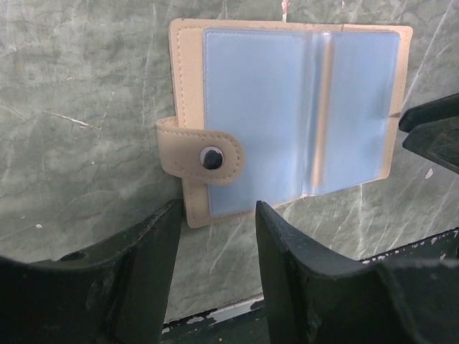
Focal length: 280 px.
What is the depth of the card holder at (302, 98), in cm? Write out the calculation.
Actual span ≈ 10.2 cm
Edge pixels: (280, 203), (286, 24)
Apparent span = sqrt((286 - 280)^2 + (203 - 24)^2) = 179 px
Depth = focal length * actual span / apparent span = 280 * 10.2 / 179 = 16.0 cm
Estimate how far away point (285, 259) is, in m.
0.08
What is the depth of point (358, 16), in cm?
16.5
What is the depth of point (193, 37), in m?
0.13
